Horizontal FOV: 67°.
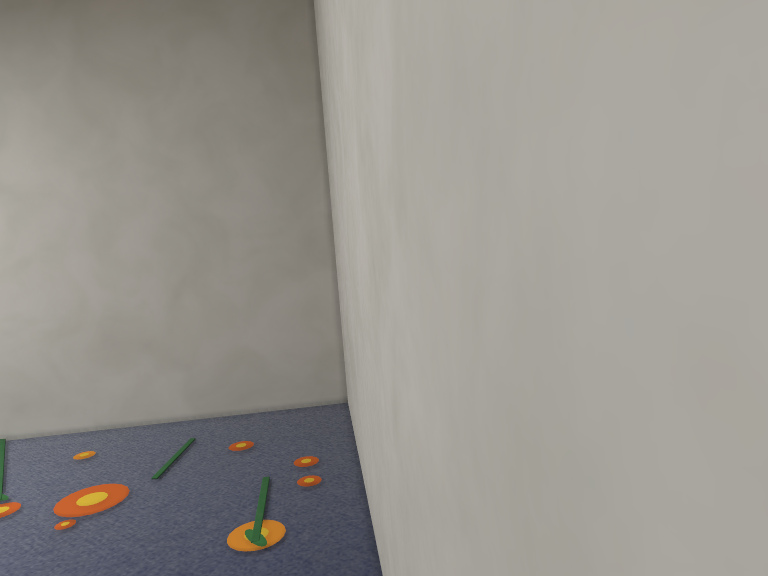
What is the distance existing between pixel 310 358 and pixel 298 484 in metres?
1.041

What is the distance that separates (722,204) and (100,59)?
135.87 inches

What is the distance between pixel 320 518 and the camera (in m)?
2.105

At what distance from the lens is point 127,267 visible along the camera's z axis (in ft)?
10.353

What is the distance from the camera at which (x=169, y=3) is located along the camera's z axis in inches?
119.27

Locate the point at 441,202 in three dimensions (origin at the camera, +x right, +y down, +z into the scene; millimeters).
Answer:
(51, -76, 523)

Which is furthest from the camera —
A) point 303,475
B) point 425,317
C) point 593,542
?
point 303,475

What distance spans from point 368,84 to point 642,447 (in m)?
0.881

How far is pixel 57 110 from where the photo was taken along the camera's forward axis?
9.918 ft

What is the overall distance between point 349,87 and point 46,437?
2.831m

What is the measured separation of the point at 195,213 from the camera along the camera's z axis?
316.6 centimetres

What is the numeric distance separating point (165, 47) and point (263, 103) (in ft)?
1.856

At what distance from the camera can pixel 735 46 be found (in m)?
0.157

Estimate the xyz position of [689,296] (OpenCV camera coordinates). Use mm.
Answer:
(97, 3, 186)

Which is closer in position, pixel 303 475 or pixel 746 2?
pixel 746 2

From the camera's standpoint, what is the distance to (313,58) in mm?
3148

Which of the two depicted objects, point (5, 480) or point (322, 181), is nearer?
point (5, 480)

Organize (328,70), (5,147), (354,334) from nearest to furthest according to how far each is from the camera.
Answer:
(354,334) → (328,70) → (5,147)

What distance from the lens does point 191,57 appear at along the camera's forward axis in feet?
10.081

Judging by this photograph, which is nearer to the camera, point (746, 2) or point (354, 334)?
point (746, 2)

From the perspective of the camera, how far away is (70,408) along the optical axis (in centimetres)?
320.5

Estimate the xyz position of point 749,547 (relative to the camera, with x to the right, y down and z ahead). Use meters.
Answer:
(0.105, 0.075, 0.169)

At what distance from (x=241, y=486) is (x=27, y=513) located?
0.832 meters
